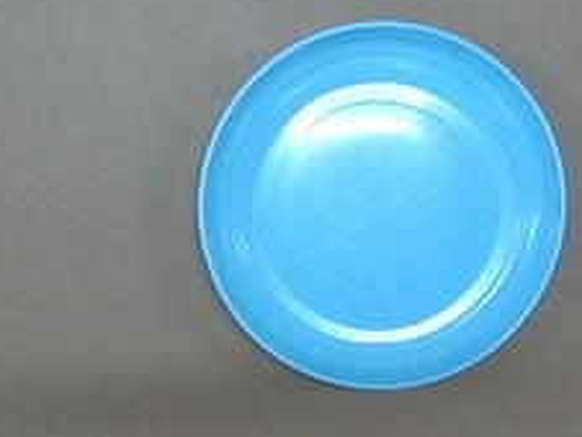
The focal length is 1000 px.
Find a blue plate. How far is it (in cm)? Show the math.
Position in the image: (382, 204)
Edge pixels: (197, 205), (567, 205)
Apparent span = 567 - 197 = 370 px
Real span ≈ 20.0 cm
Depth = focal length × real span / apparent span = 1000 × 20.0 / 370 = 54.1 cm
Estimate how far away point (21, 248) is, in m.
0.555
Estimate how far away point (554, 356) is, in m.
0.572
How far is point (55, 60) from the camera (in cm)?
54.6
